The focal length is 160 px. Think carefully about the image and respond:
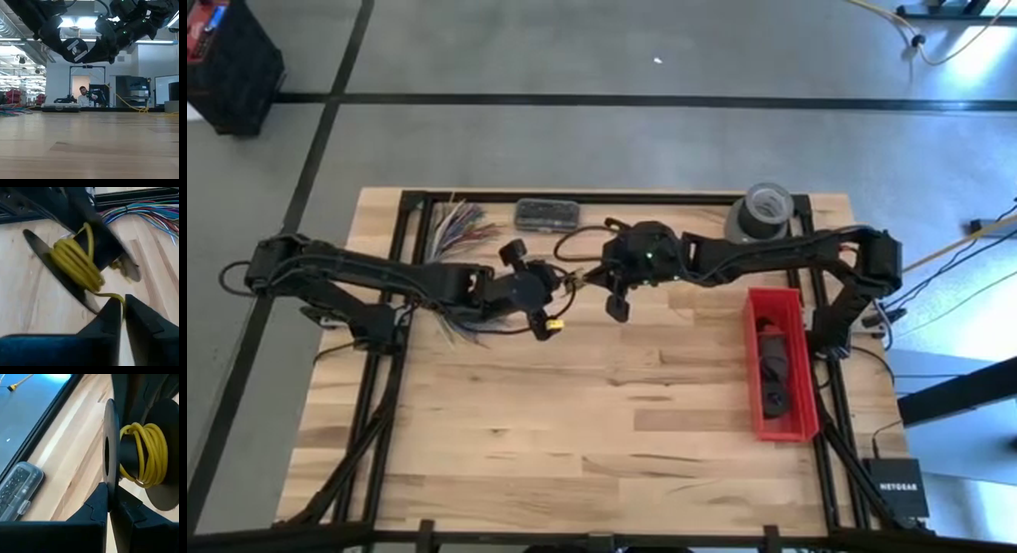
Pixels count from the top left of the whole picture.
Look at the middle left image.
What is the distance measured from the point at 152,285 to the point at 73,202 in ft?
0.743

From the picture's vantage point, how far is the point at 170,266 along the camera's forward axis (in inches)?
12.13

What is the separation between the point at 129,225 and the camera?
0.410 m

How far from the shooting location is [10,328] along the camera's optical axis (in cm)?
28.0

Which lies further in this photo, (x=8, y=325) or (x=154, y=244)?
(x=154, y=244)

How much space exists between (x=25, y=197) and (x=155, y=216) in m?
0.381

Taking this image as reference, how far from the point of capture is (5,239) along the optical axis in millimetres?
443

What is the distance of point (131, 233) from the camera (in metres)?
0.388

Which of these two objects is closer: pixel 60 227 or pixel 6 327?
pixel 6 327

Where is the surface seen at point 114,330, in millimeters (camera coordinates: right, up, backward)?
(10, -20, -60)

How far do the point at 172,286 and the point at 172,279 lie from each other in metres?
0.015

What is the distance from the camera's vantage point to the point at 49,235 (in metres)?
0.427

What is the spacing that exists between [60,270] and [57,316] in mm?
199

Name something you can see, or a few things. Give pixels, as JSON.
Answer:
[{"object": "multicoloured wires", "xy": [157, 214]}]

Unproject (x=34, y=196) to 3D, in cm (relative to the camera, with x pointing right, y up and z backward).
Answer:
(-3.6, 5.3, -11.1)

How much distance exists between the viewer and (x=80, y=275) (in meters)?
0.092

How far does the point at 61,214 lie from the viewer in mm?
115

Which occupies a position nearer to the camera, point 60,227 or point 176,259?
point 176,259
